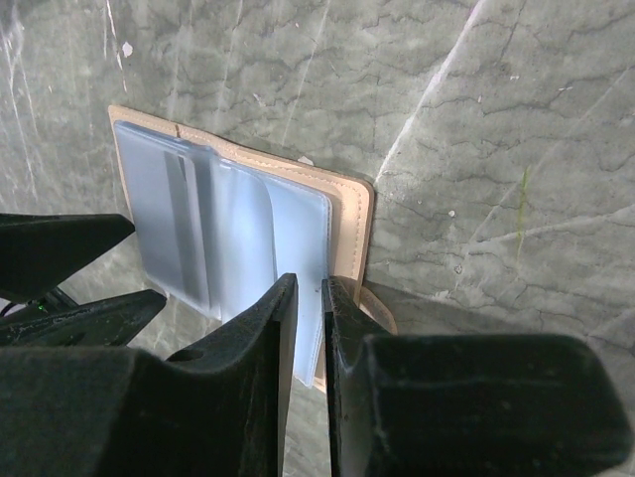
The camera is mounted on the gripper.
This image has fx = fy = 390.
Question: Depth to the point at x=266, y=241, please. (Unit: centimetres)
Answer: That's 16.5cm.

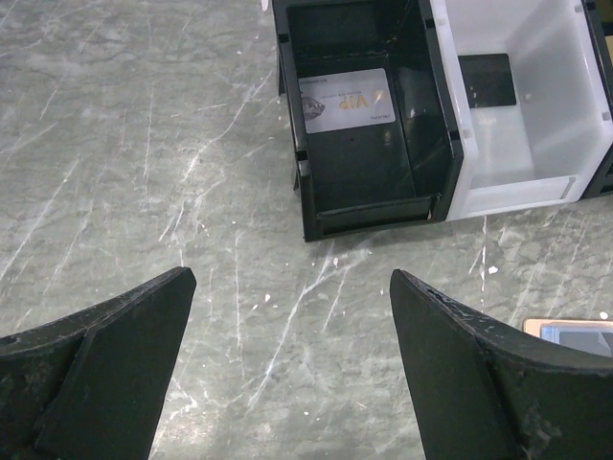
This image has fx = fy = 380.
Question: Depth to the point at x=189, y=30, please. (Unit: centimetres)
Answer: That's 35.0cm.

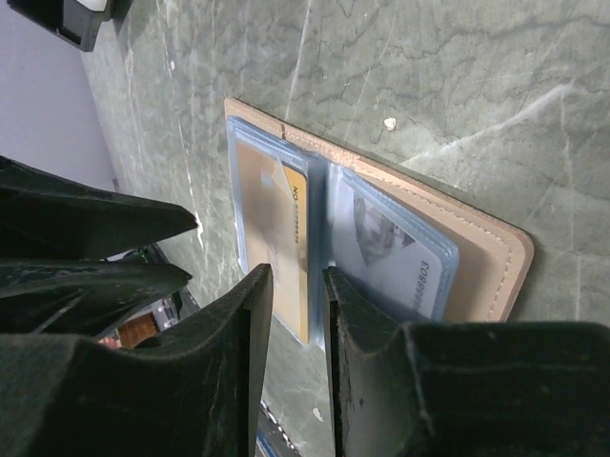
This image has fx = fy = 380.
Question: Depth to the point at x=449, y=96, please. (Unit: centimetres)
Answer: That's 9.0cm.

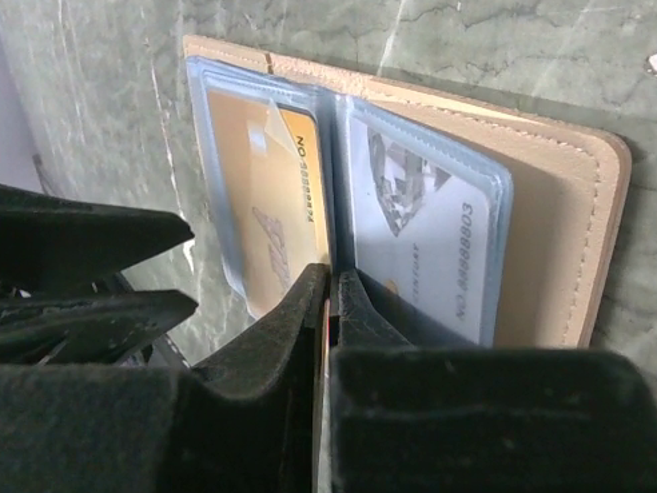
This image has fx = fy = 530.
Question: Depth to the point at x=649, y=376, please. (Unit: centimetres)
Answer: That's 8.9cm.

